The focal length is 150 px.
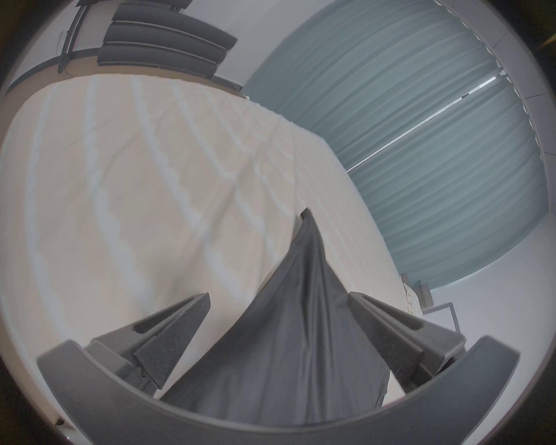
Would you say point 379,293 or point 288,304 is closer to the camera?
point 288,304

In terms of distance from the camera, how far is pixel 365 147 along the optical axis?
3.735 ft

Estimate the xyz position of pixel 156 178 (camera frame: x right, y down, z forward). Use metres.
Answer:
(-0.126, -0.046, 0.126)

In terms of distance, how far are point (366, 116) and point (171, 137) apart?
4.959ft

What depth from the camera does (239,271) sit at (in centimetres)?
15.0

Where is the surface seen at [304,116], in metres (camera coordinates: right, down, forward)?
(0.272, -1.059, 1.299)

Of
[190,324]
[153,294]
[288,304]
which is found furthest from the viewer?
[288,304]

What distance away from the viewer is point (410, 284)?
1308 mm

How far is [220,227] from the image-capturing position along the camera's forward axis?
15.6 cm

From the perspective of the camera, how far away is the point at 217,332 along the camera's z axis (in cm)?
10.5

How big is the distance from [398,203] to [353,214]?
996mm

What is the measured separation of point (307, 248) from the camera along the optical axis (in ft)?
0.755

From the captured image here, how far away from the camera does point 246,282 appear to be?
0.149m

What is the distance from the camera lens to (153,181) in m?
0.123

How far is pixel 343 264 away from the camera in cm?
32.3

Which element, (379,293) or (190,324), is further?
(379,293)

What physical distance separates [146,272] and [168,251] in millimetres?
26

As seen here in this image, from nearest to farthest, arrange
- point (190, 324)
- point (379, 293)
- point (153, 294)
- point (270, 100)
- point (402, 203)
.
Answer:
point (190, 324) → point (153, 294) → point (379, 293) → point (402, 203) → point (270, 100)

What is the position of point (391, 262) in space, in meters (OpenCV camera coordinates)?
(0.869, 0.298, 0.955)

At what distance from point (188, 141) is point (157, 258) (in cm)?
16.2

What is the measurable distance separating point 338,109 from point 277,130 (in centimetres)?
118.3

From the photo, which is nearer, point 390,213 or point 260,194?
point 260,194

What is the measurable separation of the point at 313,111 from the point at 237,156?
1.467m
